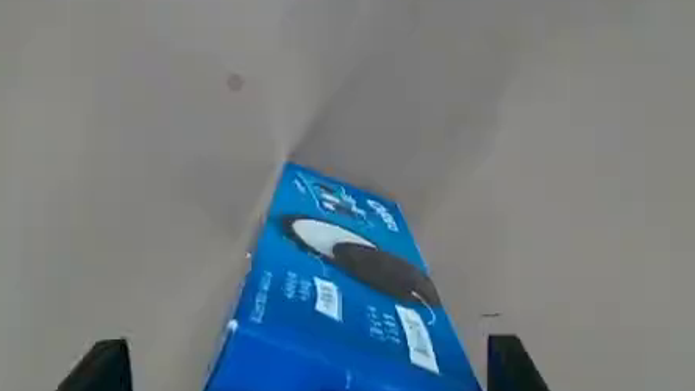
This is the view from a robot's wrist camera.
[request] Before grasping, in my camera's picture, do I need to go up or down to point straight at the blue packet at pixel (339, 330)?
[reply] up
